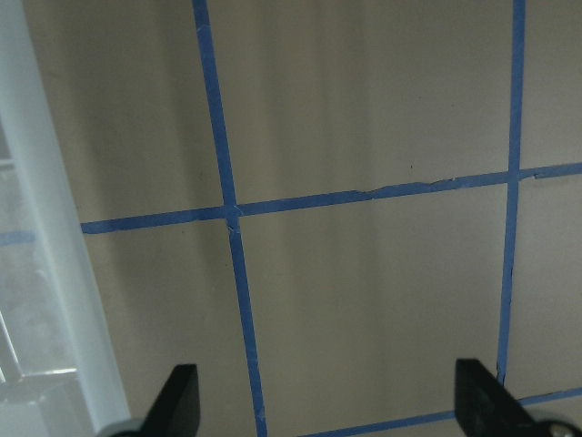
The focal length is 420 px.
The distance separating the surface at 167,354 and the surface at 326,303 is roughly 5.7 inches.
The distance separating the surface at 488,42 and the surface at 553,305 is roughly 9.9 inches.
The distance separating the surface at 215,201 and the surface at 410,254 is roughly 6.8 inches.
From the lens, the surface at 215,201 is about 13.2 inches away.
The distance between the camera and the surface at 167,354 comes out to 14.6 inches.
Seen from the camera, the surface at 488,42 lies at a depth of 12.7 inches.
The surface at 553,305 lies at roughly 15.8 inches from the camera.
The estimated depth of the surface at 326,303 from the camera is 14.7 inches.
